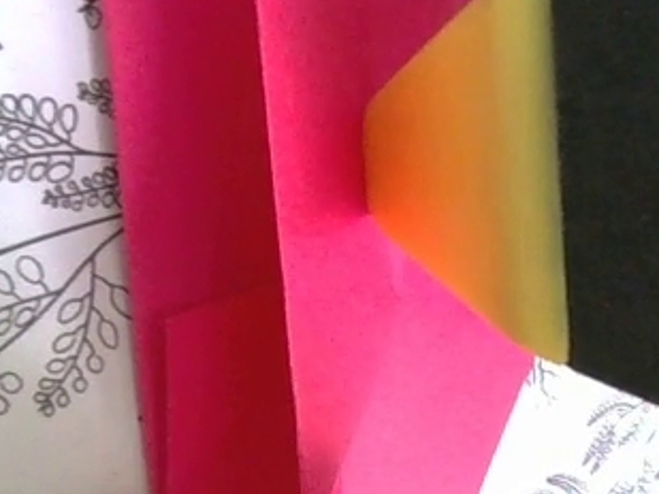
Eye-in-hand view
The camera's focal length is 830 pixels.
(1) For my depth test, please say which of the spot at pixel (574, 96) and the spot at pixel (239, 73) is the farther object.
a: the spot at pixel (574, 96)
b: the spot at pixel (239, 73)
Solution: b: the spot at pixel (239, 73)
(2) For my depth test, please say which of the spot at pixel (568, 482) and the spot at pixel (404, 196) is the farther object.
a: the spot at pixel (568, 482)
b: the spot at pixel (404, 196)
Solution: a: the spot at pixel (568, 482)
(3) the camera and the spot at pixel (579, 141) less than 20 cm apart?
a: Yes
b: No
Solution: a: Yes
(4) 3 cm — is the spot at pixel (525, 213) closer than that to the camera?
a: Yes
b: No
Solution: b: No
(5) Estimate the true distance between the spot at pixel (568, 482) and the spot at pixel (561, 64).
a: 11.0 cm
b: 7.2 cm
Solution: a: 11.0 cm
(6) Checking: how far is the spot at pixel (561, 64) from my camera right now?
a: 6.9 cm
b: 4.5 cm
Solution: a: 6.9 cm
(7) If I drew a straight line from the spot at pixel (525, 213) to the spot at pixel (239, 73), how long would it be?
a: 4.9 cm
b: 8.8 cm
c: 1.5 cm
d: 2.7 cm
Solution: a: 4.9 cm
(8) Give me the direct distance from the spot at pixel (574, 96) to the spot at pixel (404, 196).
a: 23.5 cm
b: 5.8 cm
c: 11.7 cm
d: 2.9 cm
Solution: d: 2.9 cm
